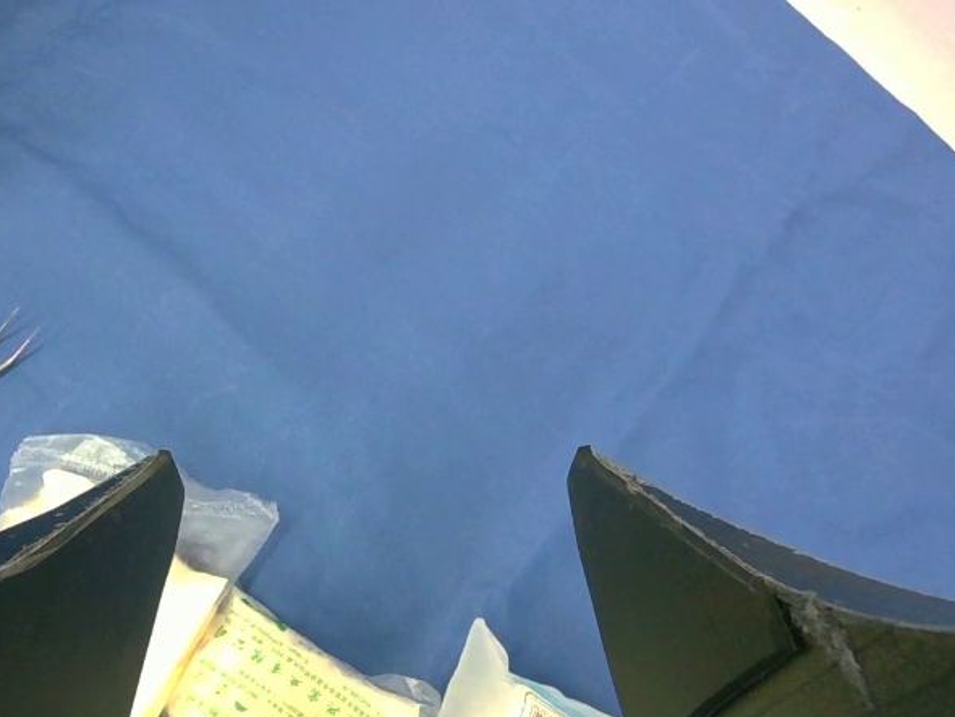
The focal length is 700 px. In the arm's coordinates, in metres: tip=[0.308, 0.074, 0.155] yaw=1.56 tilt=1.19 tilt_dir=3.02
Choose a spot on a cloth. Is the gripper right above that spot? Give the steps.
Cloth: pixel (405, 243)
Where the gripper would land: (284, 530)
Offset right in the image ~ 0.052 m
Offset up in the image ~ 0.134 m
Image right, in the arm's axes = (cos(yaw), sin(yaw)) = (cos(1.56), sin(1.56)) = (0.011, 1.000)
Image up, in the arm's axes = (-sin(yaw), cos(yaw)) = (-1.000, 0.011)
Move = offset right * image right + offset up * image up = 0.052 * (0.011, 1.000) + 0.134 * (-1.000, 0.011) = (-0.133, 0.053) m
New position = tip + move = (0.308, 0.074) + (-0.133, 0.053) = (0.175, 0.127) m
Distance to move = sqrt((-0.133)**2 + 0.053**2) = 0.143 m
Lined up (within 0.02 m)? 0.143 >= 0.02, so no
